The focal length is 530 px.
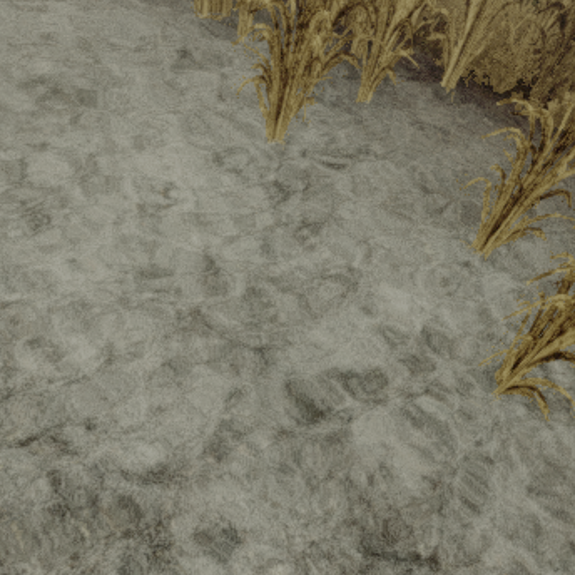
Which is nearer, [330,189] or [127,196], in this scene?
[127,196]

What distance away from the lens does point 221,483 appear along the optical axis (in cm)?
244

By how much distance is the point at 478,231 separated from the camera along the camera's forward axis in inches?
138

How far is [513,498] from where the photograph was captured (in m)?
2.62

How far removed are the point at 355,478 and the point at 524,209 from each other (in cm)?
189

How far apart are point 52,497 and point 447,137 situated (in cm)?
387

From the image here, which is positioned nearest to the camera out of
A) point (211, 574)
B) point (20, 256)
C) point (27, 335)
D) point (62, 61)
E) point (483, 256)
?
point (211, 574)

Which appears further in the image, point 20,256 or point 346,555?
point 20,256

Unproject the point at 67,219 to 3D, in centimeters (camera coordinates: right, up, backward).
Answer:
(-121, 39, -317)

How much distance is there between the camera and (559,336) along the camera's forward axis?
7.97 ft

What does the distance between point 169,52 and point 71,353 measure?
2.82 meters

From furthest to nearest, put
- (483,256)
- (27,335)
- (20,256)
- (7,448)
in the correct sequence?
(483,256)
(20,256)
(27,335)
(7,448)

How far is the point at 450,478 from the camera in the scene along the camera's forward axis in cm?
262

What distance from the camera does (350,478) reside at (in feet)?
8.34

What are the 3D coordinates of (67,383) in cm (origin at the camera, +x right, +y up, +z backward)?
(-98, -43, -260)

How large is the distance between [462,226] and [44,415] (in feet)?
9.45

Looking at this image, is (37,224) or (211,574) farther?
(37,224)

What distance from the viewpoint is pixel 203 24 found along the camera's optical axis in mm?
4806

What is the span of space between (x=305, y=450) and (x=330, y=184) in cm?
197

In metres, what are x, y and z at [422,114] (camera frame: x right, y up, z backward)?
(1.24, 1.57, -4.66)

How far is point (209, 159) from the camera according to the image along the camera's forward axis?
147 inches

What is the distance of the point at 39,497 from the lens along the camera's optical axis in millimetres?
2291

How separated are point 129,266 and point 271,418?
1.16m
